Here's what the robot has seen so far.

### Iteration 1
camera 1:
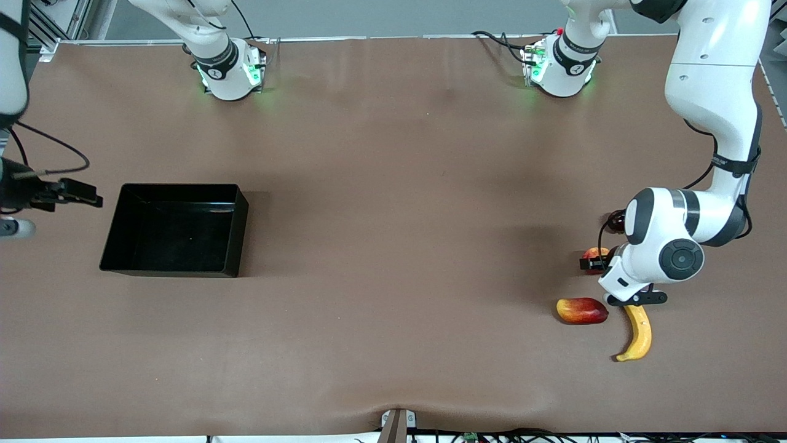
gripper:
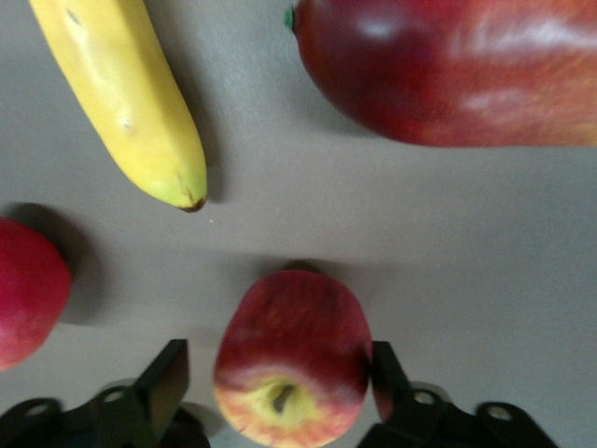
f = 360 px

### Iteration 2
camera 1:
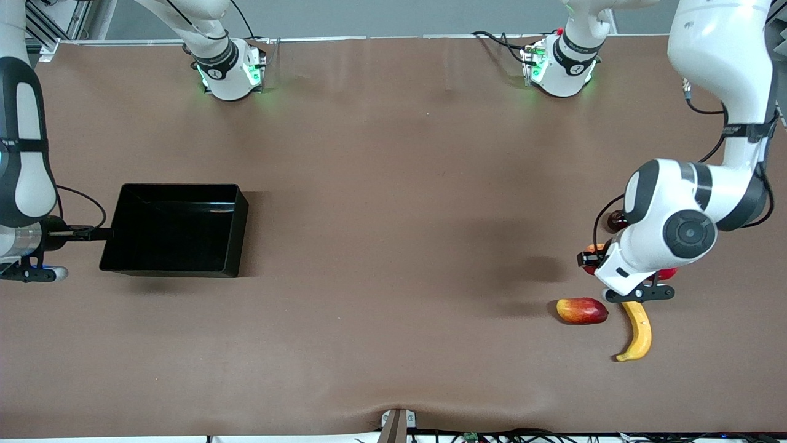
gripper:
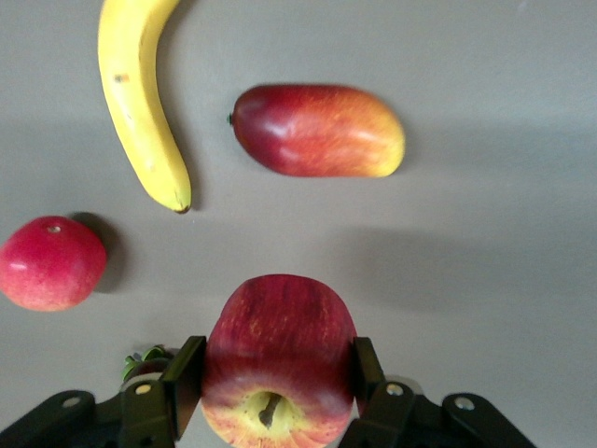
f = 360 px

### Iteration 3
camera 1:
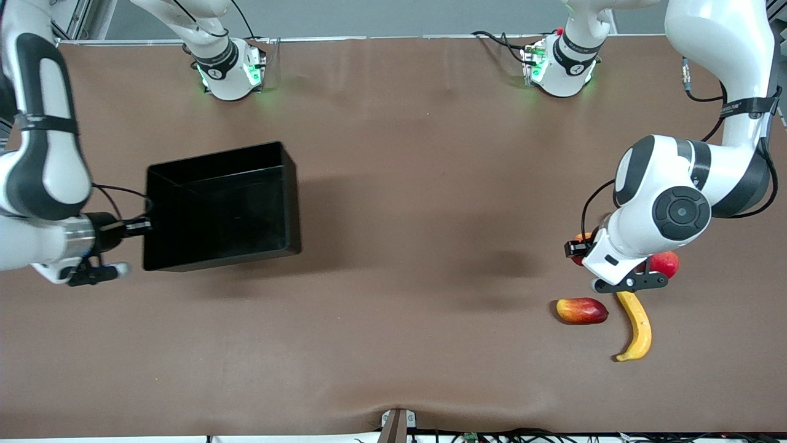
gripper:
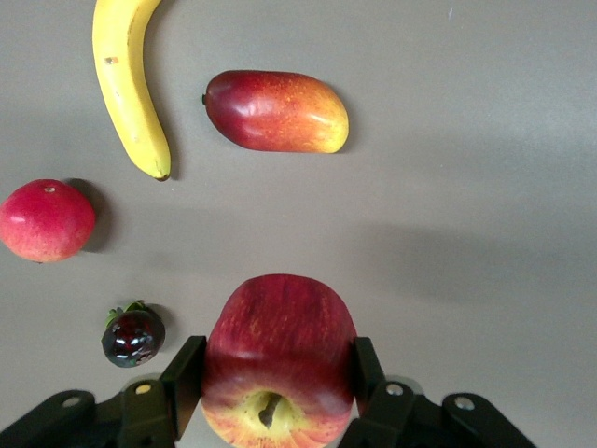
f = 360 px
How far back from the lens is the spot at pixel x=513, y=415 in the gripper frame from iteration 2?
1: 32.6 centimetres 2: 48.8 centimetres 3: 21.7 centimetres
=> 1: 32.6 centimetres
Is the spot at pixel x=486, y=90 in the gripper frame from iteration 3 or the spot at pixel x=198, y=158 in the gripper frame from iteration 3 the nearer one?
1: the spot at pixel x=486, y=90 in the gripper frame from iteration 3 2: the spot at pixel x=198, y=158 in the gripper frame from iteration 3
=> 1: the spot at pixel x=486, y=90 in the gripper frame from iteration 3
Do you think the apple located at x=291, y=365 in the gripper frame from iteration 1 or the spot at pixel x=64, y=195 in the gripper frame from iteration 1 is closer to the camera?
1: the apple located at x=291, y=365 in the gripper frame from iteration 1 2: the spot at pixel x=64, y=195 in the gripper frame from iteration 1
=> 1: the apple located at x=291, y=365 in the gripper frame from iteration 1
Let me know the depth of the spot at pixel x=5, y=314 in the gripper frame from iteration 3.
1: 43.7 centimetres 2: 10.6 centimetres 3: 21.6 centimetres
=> 1: 43.7 centimetres
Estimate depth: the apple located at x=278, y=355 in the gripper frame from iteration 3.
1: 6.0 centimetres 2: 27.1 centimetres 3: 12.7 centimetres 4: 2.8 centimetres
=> 3: 12.7 centimetres
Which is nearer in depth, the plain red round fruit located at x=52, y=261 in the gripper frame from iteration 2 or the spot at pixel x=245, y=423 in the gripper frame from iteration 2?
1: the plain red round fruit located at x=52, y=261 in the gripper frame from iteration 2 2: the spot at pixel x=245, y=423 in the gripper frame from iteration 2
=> 2: the spot at pixel x=245, y=423 in the gripper frame from iteration 2
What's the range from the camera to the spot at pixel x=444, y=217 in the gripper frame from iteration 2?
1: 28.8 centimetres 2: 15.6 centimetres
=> 1: 28.8 centimetres
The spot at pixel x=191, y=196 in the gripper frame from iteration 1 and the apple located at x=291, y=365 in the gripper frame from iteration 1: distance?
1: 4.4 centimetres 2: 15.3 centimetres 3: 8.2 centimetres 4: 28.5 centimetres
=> 3: 8.2 centimetres
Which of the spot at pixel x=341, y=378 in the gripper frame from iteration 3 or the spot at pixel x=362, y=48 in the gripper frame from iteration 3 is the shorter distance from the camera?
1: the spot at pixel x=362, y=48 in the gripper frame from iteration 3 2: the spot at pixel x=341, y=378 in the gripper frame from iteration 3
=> 2: the spot at pixel x=341, y=378 in the gripper frame from iteration 3
